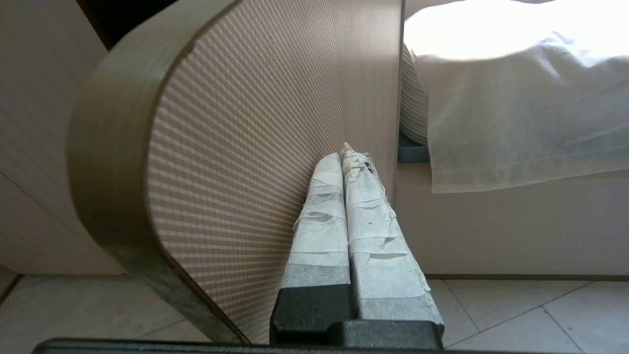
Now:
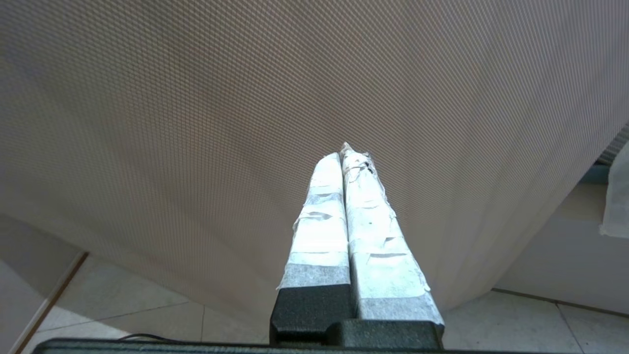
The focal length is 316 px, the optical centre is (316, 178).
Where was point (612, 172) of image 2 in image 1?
[429, 147]
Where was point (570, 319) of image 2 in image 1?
[456, 290]
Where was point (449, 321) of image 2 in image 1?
hidden
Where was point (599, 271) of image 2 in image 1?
[453, 234]
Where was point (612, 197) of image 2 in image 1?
[437, 168]
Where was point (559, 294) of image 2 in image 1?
[441, 267]
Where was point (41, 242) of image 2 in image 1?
out of view
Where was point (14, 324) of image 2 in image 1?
out of view
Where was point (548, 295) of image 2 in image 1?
[434, 271]
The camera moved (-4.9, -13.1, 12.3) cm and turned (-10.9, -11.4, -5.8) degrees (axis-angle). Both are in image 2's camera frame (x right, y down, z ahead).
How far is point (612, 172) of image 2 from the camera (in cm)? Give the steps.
Same point in image 1: (429, 147)
Lens distortion: small
Without the rotation = (429, 147) rotated by (10.9, 11.4, 5.8) degrees = (519, 95)
Parallax in x = 519 − 612 = -93 px
Pixels from centre = 519 − 316 = 203 px
Depth = (focal length × move right − pixels from centre × move ahead) / parallax = (316 × (-4.9) − 203 × 12.3) / (-93) = (-1548.4 − 2496.9) / (-93) = -4045.3 / (-93) = 43.5 cm
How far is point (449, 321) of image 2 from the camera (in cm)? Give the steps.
Same point in image 1: hidden, so can't triangulate
Depth by eye ≈ 78.5 cm
